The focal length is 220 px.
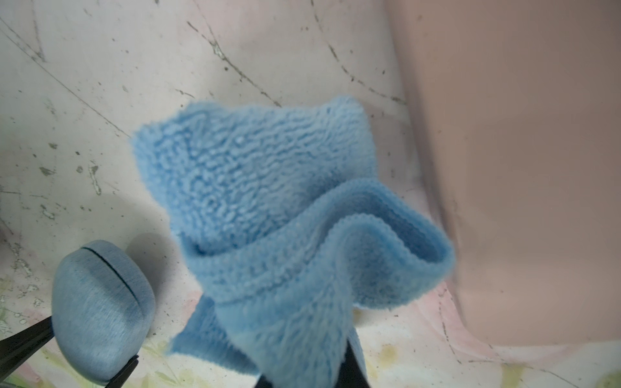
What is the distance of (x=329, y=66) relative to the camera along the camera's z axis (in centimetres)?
10.0

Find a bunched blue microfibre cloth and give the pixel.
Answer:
(268, 201)

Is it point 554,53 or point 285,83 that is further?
point 285,83

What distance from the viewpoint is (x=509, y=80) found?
66 mm

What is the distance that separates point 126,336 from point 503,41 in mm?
233

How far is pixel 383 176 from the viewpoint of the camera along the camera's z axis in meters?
0.113

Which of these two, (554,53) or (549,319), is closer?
(554,53)

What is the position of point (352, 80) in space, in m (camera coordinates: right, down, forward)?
(0.021, -0.048, 0.100)

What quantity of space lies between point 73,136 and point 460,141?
215 mm

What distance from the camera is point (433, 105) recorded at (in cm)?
7.2

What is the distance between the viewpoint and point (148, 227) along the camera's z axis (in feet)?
0.514

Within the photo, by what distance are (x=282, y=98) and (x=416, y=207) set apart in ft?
0.284

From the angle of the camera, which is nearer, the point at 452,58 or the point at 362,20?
the point at 452,58

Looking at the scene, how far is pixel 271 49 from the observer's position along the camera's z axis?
102 millimetres

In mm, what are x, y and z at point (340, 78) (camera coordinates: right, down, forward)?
(15, -49, 100)

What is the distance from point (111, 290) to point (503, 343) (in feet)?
0.713

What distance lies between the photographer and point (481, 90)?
0.068 metres

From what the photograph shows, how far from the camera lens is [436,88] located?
70mm
